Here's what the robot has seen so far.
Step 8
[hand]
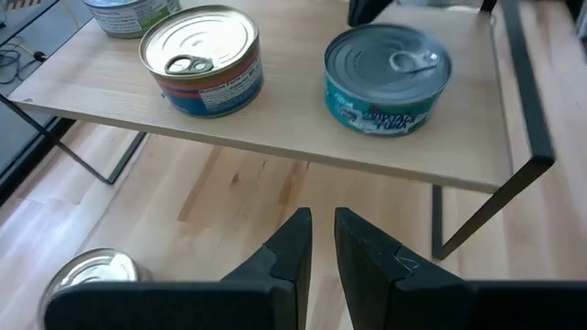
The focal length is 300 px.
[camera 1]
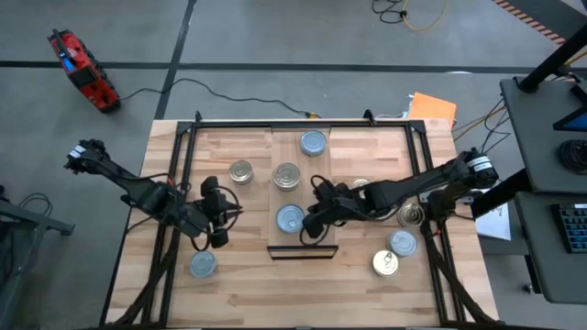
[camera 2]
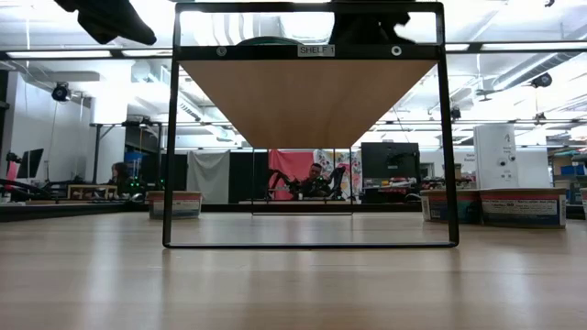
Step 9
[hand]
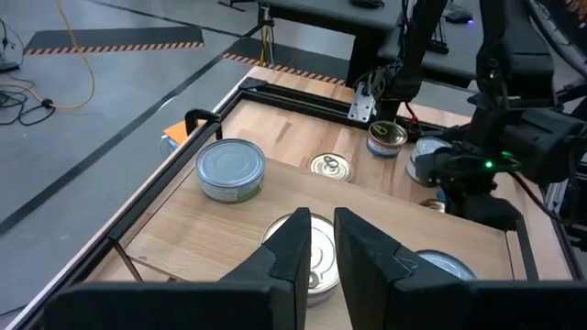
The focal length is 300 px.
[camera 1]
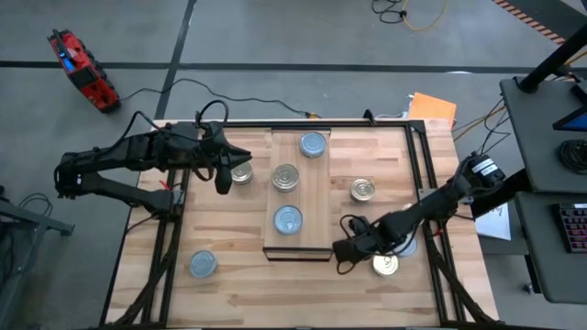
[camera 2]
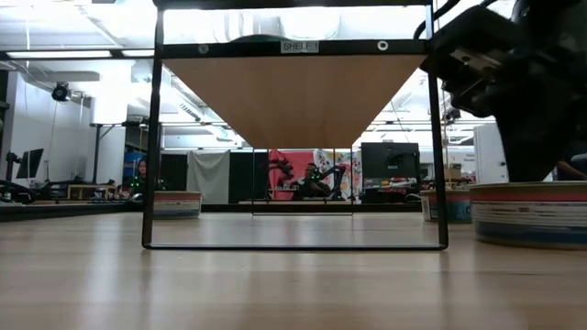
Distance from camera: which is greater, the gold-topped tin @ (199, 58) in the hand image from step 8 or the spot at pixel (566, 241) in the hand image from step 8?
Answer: the spot at pixel (566, 241) in the hand image from step 8
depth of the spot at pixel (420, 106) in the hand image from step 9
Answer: 81.6cm
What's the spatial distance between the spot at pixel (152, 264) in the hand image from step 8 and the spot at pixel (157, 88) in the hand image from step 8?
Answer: 18.6cm
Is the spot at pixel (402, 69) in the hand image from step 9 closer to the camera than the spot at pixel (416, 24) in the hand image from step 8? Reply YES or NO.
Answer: NO
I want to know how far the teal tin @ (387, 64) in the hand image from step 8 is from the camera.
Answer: 20.2cm
